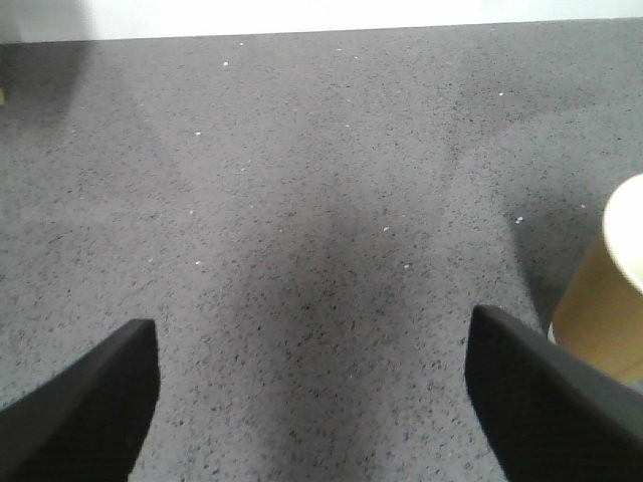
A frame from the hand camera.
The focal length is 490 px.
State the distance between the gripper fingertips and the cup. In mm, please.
236 millimeters
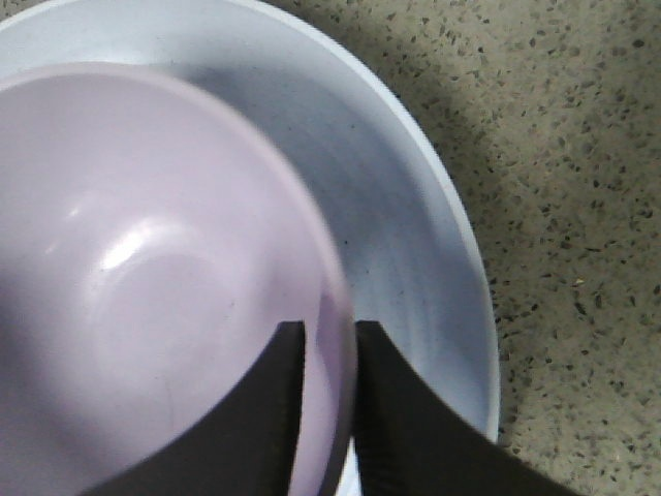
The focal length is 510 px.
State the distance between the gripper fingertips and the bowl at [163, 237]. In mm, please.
86 millimeters
